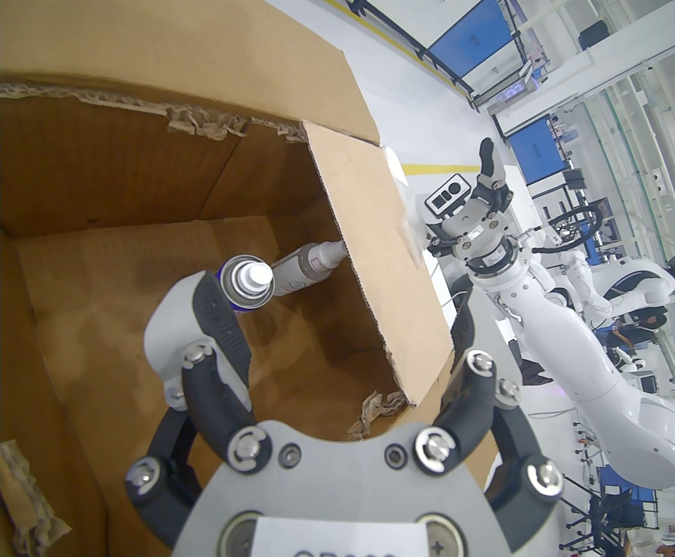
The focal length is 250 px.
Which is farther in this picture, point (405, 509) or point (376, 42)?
point (376, 42)

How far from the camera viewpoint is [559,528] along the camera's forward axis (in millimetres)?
2518

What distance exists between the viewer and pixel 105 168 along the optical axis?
0.496 feet

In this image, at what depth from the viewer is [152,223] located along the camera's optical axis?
240 mm

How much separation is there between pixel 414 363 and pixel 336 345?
0.16 metres

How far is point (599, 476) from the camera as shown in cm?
322.5

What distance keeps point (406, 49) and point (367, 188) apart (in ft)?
12.21

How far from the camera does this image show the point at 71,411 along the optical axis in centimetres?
17.1

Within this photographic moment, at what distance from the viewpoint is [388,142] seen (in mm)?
1961

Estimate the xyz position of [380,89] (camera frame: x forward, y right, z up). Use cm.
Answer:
(211.0, 32.4, 163.5)

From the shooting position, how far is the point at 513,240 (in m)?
0.33

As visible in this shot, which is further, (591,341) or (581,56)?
(581,56)

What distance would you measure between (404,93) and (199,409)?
3.11 m

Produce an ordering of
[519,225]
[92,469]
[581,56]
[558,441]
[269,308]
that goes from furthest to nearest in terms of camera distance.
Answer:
[581,56] → [558,441] → [519,225] → [269,308] → [92,469]

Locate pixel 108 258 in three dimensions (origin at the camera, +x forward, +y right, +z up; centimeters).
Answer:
(21.1, -20.6, 1.8)

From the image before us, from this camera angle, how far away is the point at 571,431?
3.61 metres

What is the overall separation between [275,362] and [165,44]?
0.915ft
